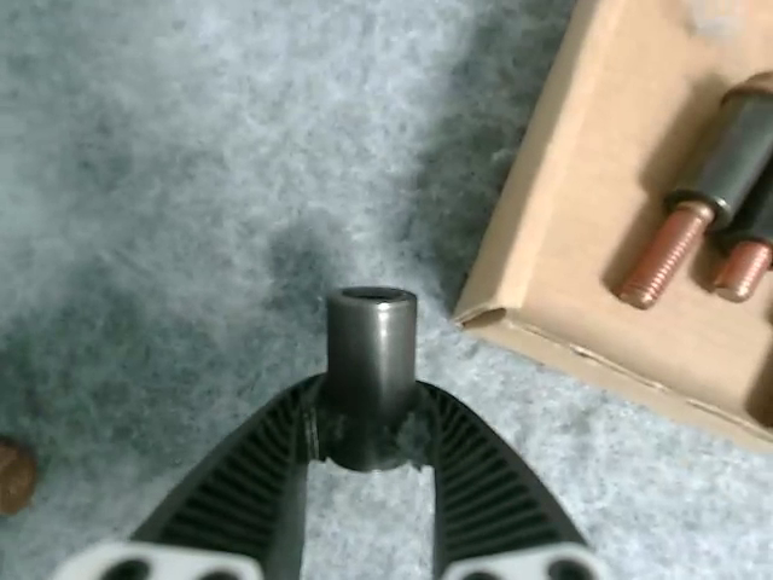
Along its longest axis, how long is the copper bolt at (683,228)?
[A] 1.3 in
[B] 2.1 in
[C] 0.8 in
A

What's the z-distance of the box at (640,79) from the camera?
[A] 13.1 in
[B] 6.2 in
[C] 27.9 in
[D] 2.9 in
B

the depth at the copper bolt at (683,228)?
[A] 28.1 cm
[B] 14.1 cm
B

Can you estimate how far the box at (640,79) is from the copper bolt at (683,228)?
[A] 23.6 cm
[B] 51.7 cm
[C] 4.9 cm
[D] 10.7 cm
C

